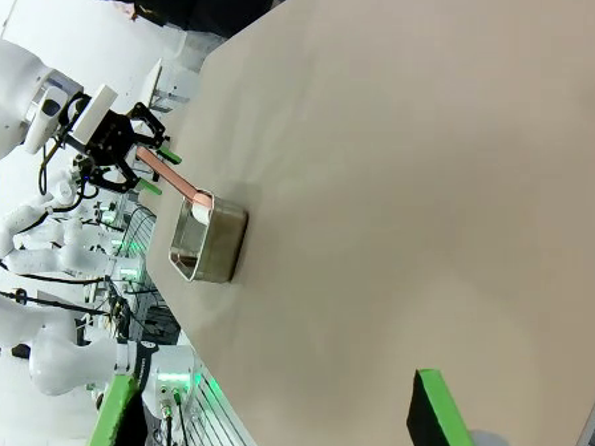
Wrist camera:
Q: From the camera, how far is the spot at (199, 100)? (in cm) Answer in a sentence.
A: The range from the camera to the spot at (199, 100) is 114.7 centimetres.
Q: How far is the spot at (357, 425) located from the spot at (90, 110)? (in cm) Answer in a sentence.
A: The vector from the spot at (357, 425) to the spot at (90, 110) has a length of 46.4 centimetres.
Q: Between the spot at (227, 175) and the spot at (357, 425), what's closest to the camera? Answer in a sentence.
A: Depth-wise, of the spot at (227, 175) and the spot at (357, 425), the nearer is the spot at (357, 425).
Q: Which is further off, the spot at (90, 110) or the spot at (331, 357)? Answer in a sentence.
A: Depth comparison of the spot at (90, 110) and the spot at (331, 357): the farther is the spot at (90, 110).
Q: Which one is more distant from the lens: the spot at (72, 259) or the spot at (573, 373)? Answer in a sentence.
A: Of the spot at (72, 259) and the spot at (573, 373), the one sitting further away is the spot at (72, 259).
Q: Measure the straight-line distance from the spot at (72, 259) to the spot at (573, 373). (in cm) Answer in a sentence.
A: The estimated distance from the spot at (573, 373) to the spot at (72, 259) is 217.2 centimetres.
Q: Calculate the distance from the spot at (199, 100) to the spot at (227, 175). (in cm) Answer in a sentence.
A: Measured point to point, the spot at (199, 100) and the spot at (227, 175) are 43.9 centimetres apart.
